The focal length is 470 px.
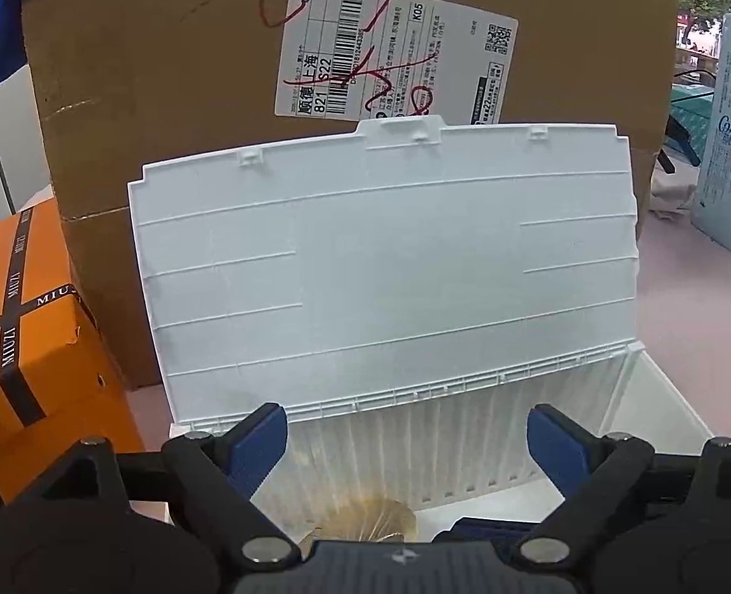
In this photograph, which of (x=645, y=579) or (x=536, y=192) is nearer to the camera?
(x=645, y=579)

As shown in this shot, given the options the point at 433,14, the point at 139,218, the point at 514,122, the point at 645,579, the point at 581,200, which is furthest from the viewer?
the point at 514,122

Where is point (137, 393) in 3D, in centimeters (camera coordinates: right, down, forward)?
(-17.3, 7.2, 32.5)

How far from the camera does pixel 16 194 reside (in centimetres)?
131.7

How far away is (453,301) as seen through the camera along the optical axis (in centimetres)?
18.4

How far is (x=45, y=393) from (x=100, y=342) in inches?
2.71

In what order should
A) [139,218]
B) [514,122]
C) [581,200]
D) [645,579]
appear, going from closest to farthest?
[645,579], [139,218], [581,200], [514,122]

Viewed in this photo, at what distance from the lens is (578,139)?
178mm

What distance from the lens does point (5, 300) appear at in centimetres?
24.4

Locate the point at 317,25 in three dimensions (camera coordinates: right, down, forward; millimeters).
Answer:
(-27, -141, 218)

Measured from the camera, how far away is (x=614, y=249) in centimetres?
18.9

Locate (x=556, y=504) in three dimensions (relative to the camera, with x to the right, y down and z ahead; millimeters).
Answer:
(103, 115, 228)

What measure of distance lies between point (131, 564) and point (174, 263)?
130 mm

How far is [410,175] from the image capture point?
0.566 feet

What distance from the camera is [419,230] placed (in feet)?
0.58

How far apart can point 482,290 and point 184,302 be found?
0.12m

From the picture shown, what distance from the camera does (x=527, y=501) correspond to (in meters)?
0.23

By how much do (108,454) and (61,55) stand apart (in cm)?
22.1

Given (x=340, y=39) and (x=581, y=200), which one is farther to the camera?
(x=340, y=39)

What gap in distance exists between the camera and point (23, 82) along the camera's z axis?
43.34 inches

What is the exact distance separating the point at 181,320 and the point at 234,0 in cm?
16.2

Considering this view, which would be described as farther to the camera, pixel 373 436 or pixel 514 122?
pixel 514 122

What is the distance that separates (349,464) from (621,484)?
0.476 feet
